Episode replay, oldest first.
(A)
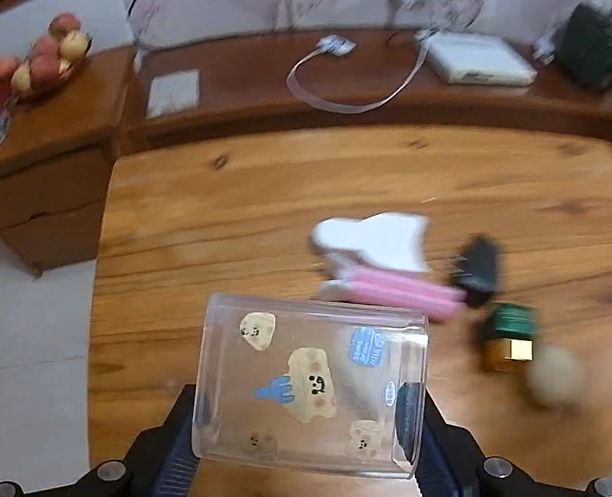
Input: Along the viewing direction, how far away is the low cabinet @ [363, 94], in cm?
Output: 91.0 centimetres
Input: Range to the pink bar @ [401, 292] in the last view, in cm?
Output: 27.5 centimetres
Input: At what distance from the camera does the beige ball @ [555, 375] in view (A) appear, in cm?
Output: 24.4 centimetres
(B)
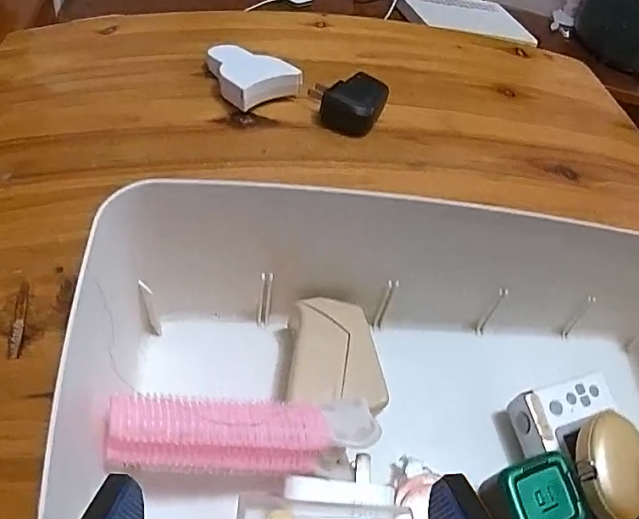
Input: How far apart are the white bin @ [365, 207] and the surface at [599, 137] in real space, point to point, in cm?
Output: 36.4 centimetres
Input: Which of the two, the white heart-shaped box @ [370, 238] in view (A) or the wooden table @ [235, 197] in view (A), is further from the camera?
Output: the wooden table
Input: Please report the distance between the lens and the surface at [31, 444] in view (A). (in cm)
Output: 74.7 centimetres
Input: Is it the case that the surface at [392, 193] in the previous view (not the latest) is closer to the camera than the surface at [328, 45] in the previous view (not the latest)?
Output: yes
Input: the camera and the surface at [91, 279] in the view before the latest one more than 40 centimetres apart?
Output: yes
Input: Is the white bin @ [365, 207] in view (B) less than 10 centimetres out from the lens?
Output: no
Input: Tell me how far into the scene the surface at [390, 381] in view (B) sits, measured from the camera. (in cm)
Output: 24.7 centimetres
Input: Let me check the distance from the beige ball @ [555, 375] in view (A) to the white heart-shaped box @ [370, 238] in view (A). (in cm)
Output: 18.2 centimetres
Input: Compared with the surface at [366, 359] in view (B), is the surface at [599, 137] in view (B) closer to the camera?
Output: no
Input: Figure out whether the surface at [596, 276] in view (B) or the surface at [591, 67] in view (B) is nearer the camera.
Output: the surface at [596, 276] in view (B)
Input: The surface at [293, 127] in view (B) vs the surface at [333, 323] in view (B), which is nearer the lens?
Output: the surface at [333, 323] in view (B)
